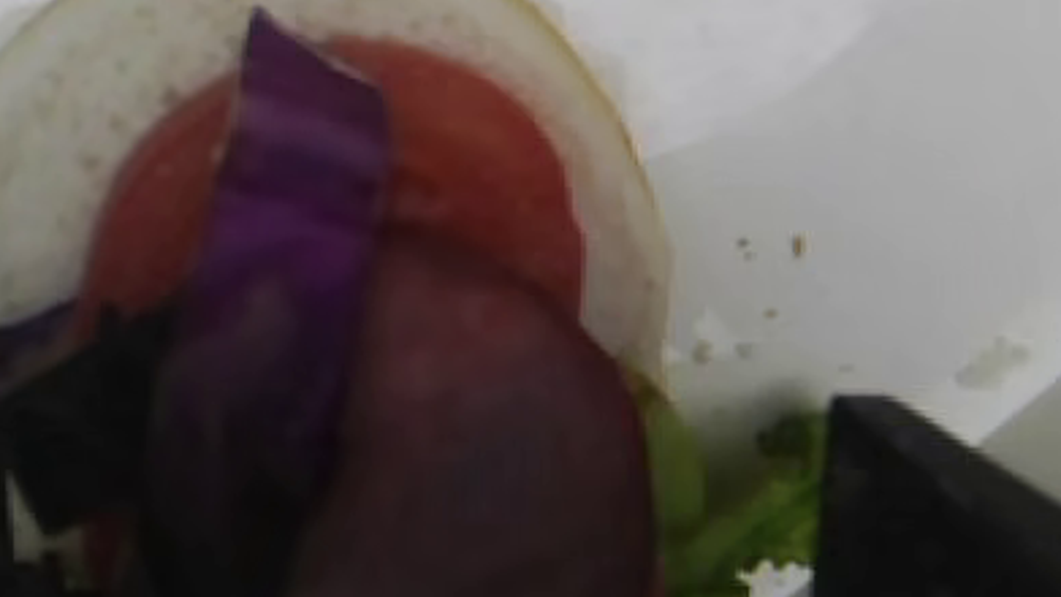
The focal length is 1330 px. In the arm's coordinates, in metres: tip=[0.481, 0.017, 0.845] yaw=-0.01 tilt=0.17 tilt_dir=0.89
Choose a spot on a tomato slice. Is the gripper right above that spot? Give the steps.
Tomato slice: at (478, 183)
Where the gripper would land: (395, 415)
Gap right in the picture: about 0.011 m
Gap up in the picture: about 0.022 m
Picture right, in the arm's axes = (cos(yaw), sin(yaw)) = (cos(-0.01), sin(-0.01)) = (1.000, -0.010)
Picture up, in the arm's axes = (-sin(yaw), cos(yaw)) = (0.010, 1.000)
Move = gap right * picture right + gap up * picture up = 0.011 * (1.000, -0.010) + 0.022 * (0.010, 1.000) = (0.011, 0.022) m
New position = tip + move = (0.481, 0.017) + (0.011, 0.022) = (0.492, 0.039) m
Distance to move = sqrt(0.011^2 + 0.022^2) = 0.025 m
Lined up (within 0.02 m)? 0.025 >= 0.02, so no
